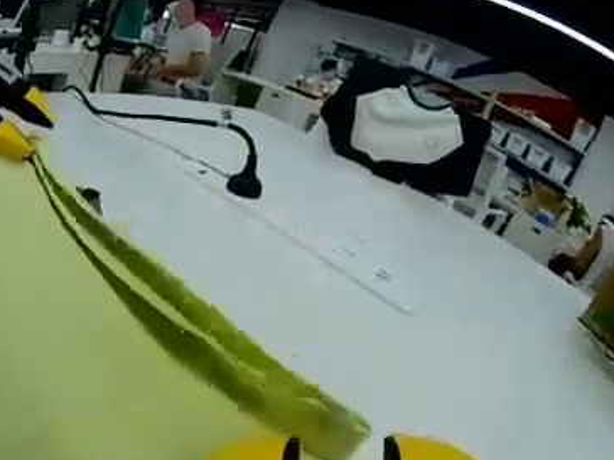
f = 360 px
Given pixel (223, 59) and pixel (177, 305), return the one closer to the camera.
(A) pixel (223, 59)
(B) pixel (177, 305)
B
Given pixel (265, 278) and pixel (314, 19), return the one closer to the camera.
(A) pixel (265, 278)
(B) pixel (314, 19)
A
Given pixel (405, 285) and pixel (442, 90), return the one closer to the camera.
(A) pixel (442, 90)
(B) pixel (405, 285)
B
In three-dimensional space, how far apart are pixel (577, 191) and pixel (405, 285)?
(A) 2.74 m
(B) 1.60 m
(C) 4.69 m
C
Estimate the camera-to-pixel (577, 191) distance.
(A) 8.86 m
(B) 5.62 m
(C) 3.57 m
C
